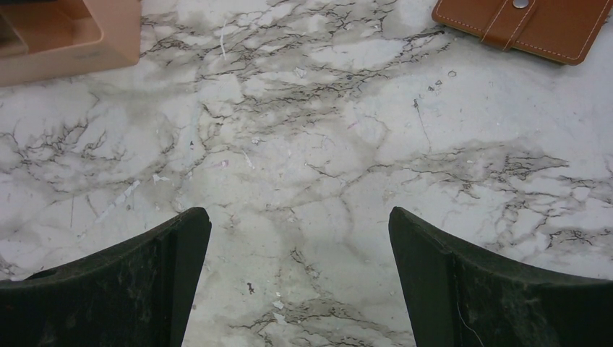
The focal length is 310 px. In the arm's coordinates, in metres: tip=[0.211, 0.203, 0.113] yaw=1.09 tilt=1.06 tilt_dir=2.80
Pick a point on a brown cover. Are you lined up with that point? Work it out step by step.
Brown cover: pixel (550, 29)
Spot straight below the gripper: (333, 221)
Error right in the image ≈ 0.155 m
Error up in the image ≈ 0.126 m
Image right, in the arm's axes = (cos(yaw), sin(yaw)) = (cos(1.09), sin(1.09)) = (0.462, 0.887)
Image up, in the arm's axes = (-sin(yaw), cos(yaw)) = (-0.887, 0.462)
Move = error right × image right + error up × image up = 0.155 × (0.462, 0.887) + 0.126 × (-0.887, 0.462) = (-0.040, 0.196) m
Target = tip + move = (0.211, 0.203) + (-0.040, 0.196) = (0.171, 0.399) m
Length of the move = √((-0.040)² + 0.196²) = 0.200 m
Lined up (within 0.02 m)? 0.200 ≥ 0.02, so no
